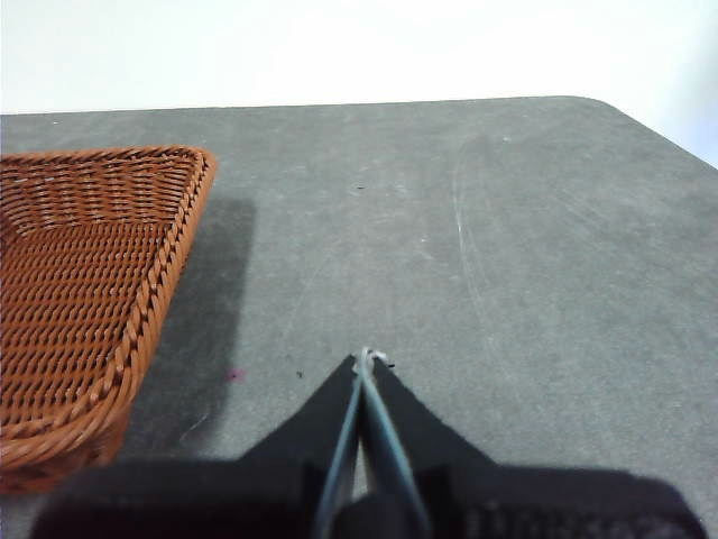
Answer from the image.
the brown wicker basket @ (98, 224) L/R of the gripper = left
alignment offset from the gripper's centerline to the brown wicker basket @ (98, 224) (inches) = 8.5 left, 1.7 down
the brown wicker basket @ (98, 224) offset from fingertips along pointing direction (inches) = 10.9
